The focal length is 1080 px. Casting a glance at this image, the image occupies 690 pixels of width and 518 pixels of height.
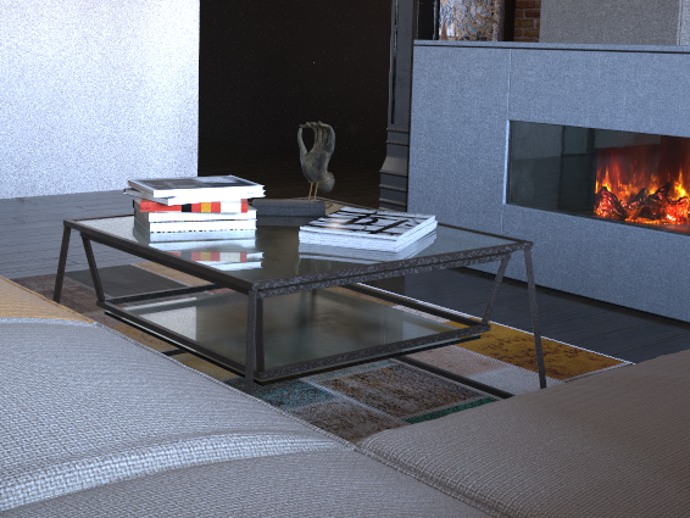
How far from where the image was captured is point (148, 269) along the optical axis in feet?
12.6

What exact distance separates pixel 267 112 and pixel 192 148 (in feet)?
6.81

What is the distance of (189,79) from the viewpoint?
594cm

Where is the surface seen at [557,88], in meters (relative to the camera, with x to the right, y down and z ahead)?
(0.71, -0.57, 3.62)

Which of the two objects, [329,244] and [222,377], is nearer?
[329,244]

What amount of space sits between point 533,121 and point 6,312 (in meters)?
2.37

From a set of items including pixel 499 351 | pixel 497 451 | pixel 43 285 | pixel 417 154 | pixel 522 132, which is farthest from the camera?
pixel 417 154

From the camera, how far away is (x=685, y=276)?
334 centimetres

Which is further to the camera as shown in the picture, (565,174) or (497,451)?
(565,174)

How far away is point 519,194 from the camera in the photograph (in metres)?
3.82

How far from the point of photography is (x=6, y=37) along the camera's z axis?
5.21 meters

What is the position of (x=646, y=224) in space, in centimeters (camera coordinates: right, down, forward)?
(94, -11, 345)

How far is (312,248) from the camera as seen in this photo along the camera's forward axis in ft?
7.44

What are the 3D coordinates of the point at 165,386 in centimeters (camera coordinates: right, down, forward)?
(-23, 16, 139)

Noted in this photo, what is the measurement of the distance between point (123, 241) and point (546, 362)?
48.1 inches

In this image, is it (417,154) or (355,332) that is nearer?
(355,332)

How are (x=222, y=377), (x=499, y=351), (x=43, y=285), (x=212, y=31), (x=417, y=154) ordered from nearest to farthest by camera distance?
1. (x=222, y=377)
2. (x=499, y=351)
3. (x=43, y=285)
4. (x=417, y=154)
5. (x=212, y=31)

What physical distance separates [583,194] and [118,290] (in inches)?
61.4

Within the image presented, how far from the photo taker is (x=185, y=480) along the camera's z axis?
42.9 inches

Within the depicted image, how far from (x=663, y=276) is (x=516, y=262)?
1.92 ft

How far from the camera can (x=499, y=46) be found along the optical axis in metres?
3.80

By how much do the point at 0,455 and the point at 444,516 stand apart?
0.45 metres

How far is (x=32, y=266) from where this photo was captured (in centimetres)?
386
